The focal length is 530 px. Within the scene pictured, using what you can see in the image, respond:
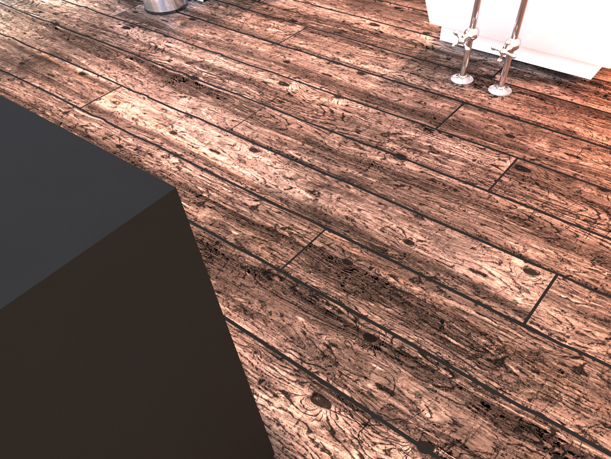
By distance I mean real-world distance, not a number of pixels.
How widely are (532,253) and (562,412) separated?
459mm

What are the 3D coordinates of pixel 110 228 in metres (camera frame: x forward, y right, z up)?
(0.43, -0.16, 0.02)

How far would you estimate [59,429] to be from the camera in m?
0.51

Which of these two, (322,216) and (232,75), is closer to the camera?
(322,216)

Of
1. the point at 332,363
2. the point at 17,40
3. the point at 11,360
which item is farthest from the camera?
the point at 17,40

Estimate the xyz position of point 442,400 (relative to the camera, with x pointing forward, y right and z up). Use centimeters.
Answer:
(119, 31, -33)

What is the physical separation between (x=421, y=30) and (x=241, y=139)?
3.59ft

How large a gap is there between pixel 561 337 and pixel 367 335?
0.46 meters

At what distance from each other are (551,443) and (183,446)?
2.59 ft

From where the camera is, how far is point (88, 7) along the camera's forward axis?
2782 mm

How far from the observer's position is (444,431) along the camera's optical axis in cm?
114

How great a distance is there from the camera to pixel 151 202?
0.45m

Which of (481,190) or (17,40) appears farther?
(17,40)

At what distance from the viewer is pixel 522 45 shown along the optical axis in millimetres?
2042

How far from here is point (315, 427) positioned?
3.82 ft

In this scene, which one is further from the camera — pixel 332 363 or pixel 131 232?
pixel 332 363

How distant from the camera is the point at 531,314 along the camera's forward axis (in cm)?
132

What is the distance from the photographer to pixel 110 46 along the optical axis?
2455 mm

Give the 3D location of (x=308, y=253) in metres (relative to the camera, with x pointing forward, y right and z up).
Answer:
(1.49, 0.01, -0.01)

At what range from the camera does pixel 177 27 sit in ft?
8.39

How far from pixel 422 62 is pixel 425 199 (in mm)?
860

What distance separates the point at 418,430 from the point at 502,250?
583 mm

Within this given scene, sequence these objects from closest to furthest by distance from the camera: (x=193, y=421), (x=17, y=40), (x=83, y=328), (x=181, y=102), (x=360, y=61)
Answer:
1. (x=83, y=328)
2. (x=193, y=421)
3. (x=181, y=102)
4. (x=360, y=61)
5. (x=17, y=40)
